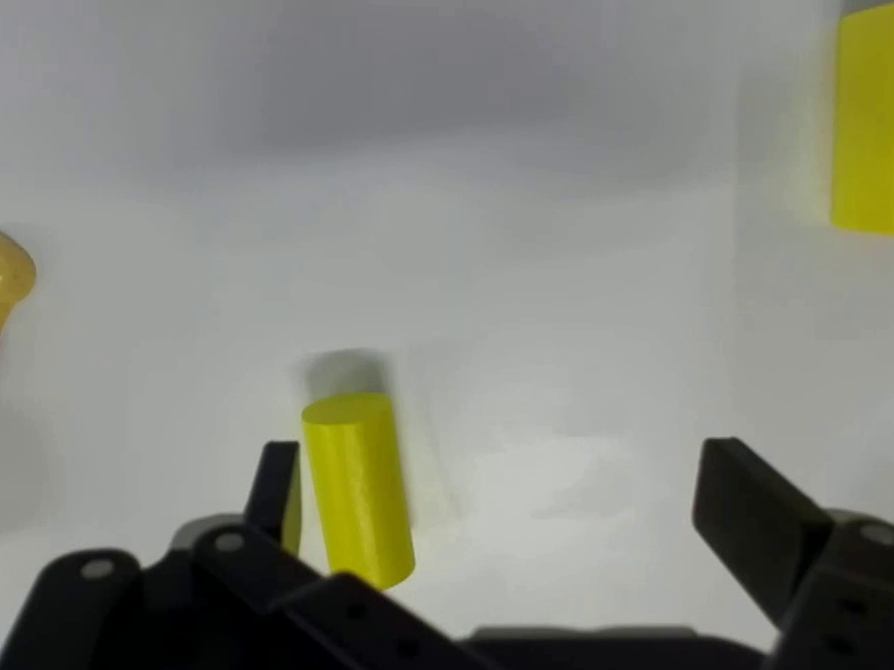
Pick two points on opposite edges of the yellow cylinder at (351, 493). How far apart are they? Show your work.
True size: about 2.7 cm
Endpoints: (317, 498), (402, 486)
Size in the image = sqrt((402 - 317)^2 + (498 - 486)^2) = 86 px
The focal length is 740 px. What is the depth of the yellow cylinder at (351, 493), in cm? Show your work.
Depth = focal length * true size / size in the image = 740 * 2.7 / 86 = 23.2 cm
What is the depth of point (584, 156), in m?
0.223
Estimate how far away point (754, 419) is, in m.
0.250
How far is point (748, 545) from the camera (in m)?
0.141
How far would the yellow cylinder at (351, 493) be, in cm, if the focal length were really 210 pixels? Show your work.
Depth = focal length * true size / size in the image = 210 * 2.7 / 86 = 6.6 cm
